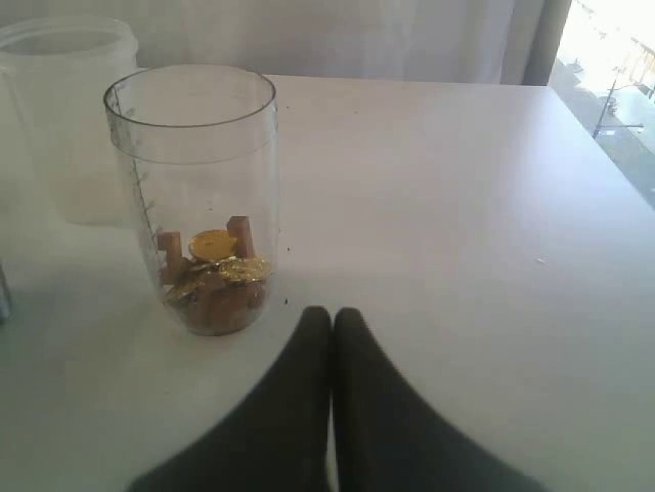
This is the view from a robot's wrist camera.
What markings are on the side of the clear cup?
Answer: It has a column of small graduation-like marks running down its side.
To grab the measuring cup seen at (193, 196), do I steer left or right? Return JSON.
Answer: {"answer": "left"}
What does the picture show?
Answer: A clear plastic cup holding gold and brown pieces stands on a white table, with dark gripper fingers in the foreground.
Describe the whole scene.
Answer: A white table fills most of the view, with a clear cup on the left containing gold coin-like pieces and brown blocks. Behind it is a cloudy, whitish plastic container. Two dark gripper fingers reach in from the bottom, and a bright area is visible past the table at the upper right.
